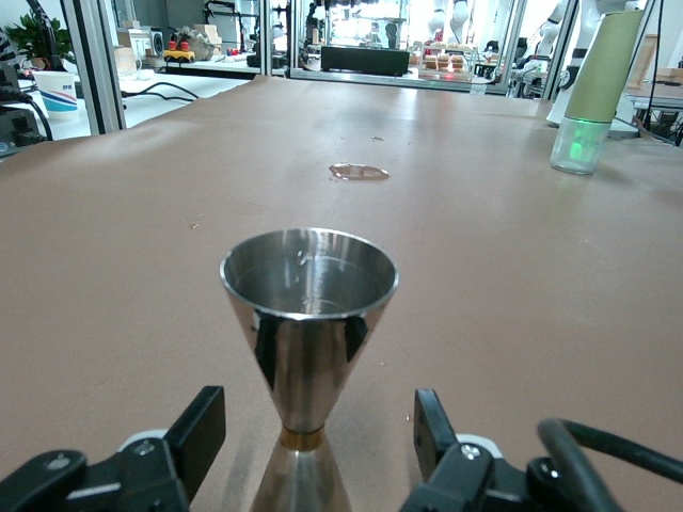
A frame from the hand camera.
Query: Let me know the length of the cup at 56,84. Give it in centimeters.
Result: 8.6 cm.
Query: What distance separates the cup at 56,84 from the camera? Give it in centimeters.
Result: It's 79.5 cm away.
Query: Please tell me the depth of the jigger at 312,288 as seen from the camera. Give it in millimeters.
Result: Roughly 132 mm from the viewpoint.
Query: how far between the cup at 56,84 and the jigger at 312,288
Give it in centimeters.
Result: Roughly 93.0 cm in a straight line.
